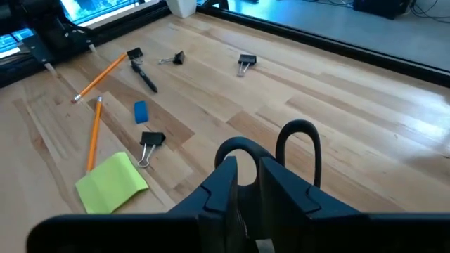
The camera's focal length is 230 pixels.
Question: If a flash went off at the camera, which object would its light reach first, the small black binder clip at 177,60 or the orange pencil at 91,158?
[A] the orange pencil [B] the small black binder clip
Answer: [A]

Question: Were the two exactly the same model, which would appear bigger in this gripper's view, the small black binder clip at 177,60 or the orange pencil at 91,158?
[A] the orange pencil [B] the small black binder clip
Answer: [A]

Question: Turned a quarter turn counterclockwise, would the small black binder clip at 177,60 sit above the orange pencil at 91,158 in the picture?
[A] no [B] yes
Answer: [B]

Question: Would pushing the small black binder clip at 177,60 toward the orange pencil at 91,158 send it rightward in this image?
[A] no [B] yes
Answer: [A]

